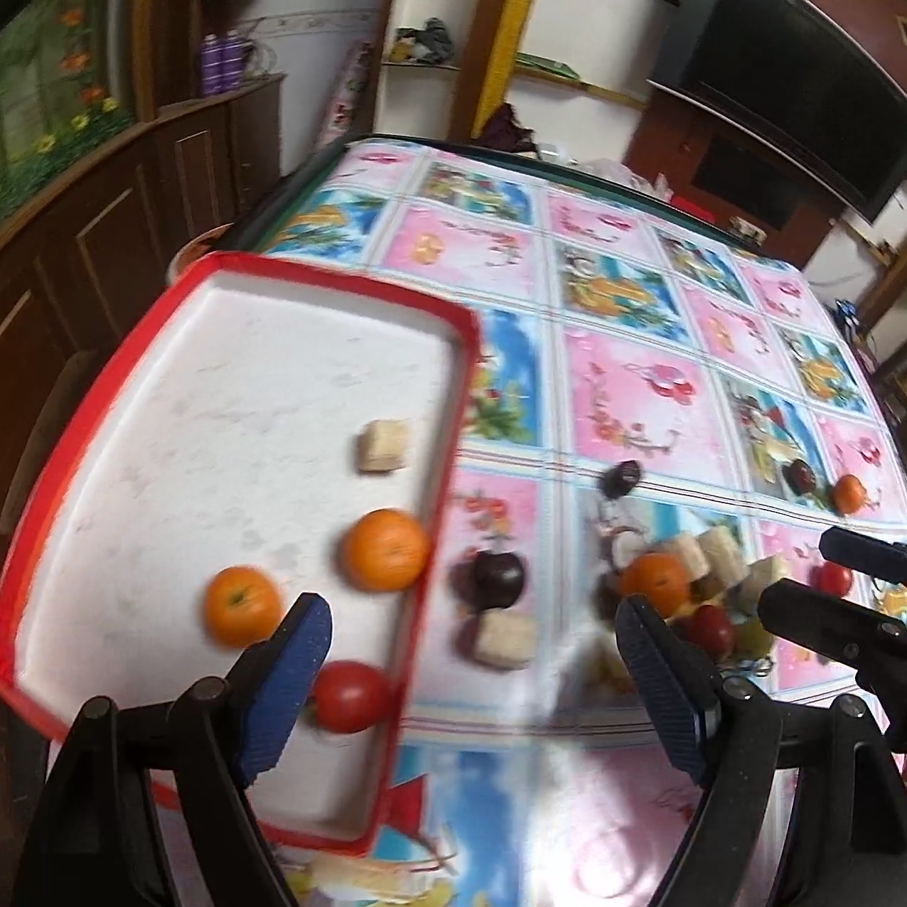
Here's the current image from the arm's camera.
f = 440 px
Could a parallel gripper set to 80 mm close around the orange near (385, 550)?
Yes

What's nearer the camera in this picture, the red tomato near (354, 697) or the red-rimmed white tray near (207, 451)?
The red tomato

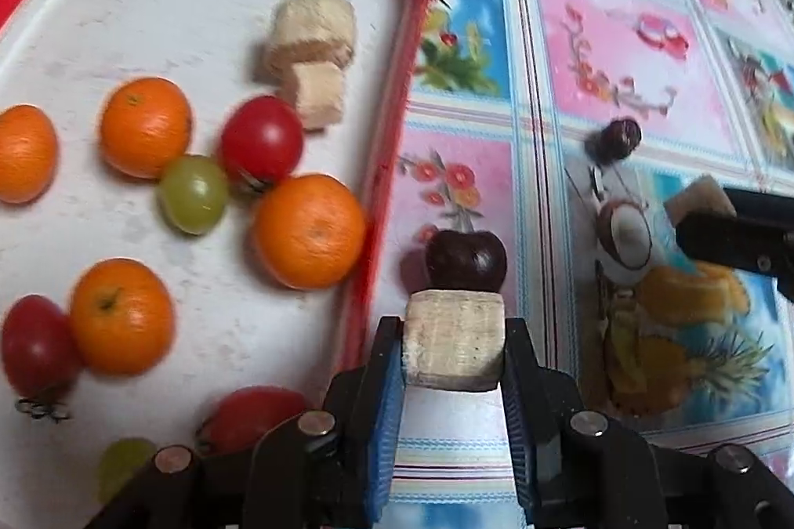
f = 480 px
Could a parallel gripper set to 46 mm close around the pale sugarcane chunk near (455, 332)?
Yes

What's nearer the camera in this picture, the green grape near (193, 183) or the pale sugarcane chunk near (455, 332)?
The pale sugarcane chunk

